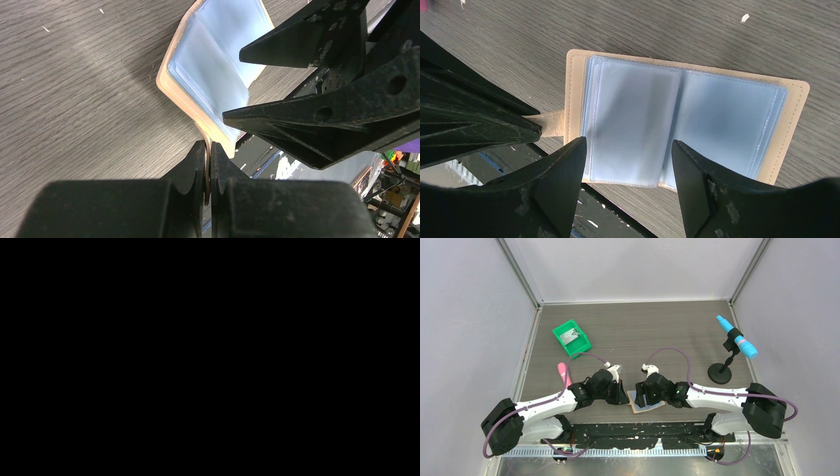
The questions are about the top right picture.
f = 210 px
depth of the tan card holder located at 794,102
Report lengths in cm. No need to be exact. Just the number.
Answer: 13
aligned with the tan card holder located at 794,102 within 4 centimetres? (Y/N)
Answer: N.
